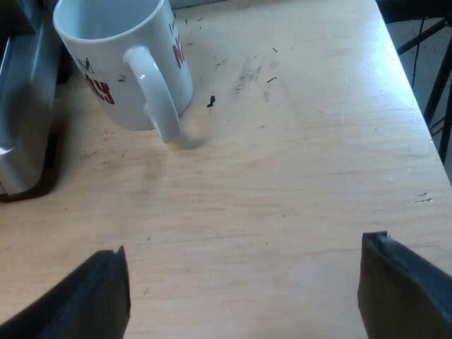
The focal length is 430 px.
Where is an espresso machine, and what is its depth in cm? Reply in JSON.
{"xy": [21, 106], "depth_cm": 32.5}
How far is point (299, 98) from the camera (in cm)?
36.0
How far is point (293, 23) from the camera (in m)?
0.411
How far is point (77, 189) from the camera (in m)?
0.341
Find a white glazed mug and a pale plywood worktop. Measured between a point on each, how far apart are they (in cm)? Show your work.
White glazed mug: at (120, 56), depth ≈ 29.5 cm
Pale plywood worktop: at (282, 176), depth ≈ 32.1 cm
Offset in the image plane ≈ 14.0 cm
Depth offset = 32.1 − 29.5 = 2.6 cm
Straight-line distance = √(offset in the image plane² + depth offset²) = √(14.0² + 2.6²) = 14.2 cm
